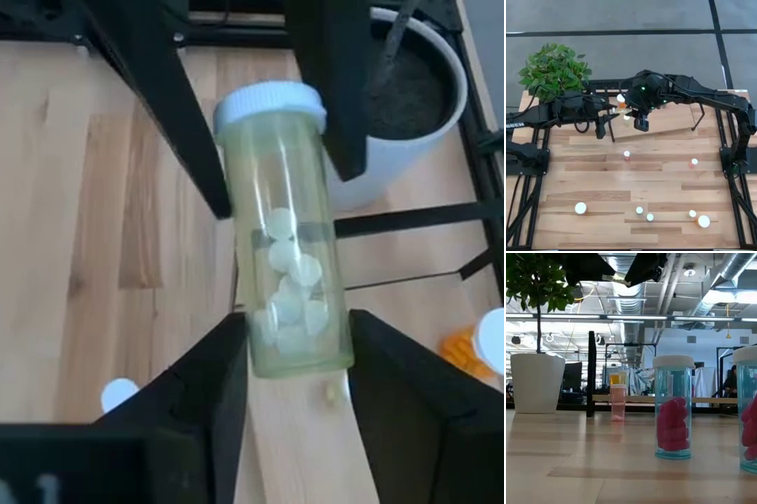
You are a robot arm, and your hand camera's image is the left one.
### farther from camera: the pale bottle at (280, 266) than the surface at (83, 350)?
no

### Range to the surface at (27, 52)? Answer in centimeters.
50.0 centimeters from the camera.

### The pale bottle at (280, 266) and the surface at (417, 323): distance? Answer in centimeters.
I'd say 30.5 centimeters.

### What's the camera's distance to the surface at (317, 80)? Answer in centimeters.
Around 11.3 centimeters.

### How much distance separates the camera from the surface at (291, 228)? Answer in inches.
About 3.9 inches.

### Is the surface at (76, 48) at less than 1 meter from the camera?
yes

